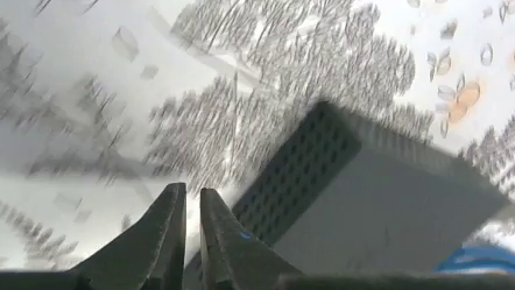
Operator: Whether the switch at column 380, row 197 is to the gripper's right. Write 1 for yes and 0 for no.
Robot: 1
